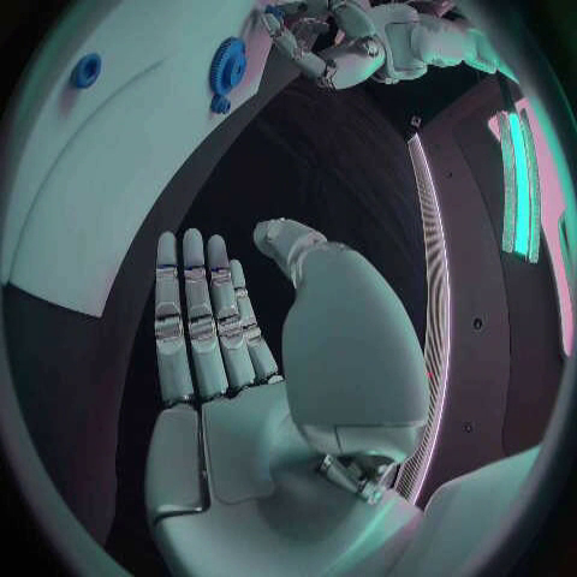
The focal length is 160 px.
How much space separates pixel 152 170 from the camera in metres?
0.104

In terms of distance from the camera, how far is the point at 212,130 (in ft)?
0.559

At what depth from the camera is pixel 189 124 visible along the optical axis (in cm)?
12.1

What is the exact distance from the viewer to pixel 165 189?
0.143 m

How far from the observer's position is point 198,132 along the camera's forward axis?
5.75 inches

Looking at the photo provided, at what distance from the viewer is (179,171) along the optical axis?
0.154 metres
